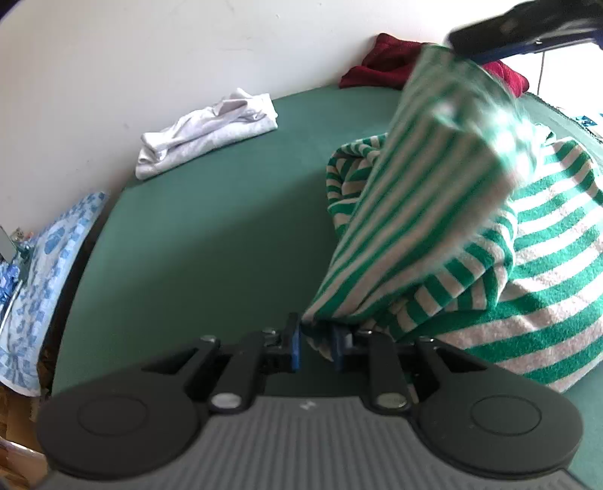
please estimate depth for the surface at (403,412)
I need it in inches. 2.2 inches from the camera.
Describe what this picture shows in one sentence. A black gripper holds up part of a green and white striped cloth over a green surface, with a white cloth and a dark red cloth lying near the wall behind.
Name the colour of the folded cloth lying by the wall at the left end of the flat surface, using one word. White
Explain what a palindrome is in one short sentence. A palindrome is a word or phrase that reads the same forwards and backwards.
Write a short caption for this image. Gripper lifting striped fabric
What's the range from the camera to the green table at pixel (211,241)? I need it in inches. That's 9.3 inches.
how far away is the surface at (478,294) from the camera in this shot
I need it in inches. It's roughly 4.8 inches from the lens.
